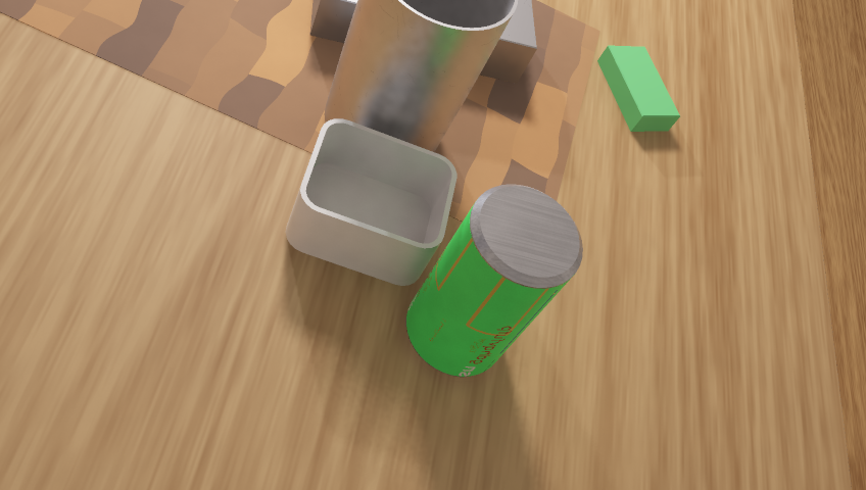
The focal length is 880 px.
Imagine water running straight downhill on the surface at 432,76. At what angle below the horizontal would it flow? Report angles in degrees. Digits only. 89
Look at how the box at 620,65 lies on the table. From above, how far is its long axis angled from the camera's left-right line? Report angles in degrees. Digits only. 73
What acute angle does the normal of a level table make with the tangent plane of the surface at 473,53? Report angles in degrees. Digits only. 1
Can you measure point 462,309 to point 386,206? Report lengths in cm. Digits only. 13
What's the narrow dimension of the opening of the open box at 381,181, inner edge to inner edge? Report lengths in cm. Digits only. 7
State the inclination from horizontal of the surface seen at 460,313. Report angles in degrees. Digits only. 90
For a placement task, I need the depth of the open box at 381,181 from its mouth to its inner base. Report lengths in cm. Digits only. 4
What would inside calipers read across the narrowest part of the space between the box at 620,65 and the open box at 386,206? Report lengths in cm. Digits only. 21
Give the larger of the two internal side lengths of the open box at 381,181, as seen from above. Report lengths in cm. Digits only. 9
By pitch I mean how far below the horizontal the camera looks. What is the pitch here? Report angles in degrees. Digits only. 52
